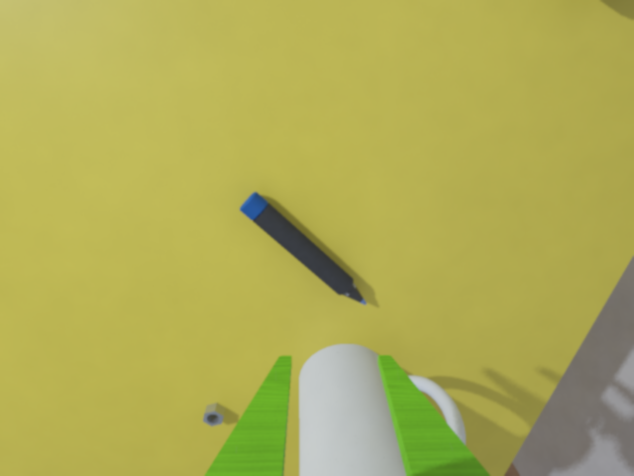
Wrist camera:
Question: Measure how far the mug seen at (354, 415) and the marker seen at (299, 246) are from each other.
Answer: 0.111 meters

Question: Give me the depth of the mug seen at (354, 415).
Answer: 0.202 meters

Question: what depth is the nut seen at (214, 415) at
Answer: 0.283 meters

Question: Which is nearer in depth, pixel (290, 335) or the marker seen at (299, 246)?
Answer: the marker seen at (299, 246)

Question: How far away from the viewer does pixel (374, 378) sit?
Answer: 0.235 meters

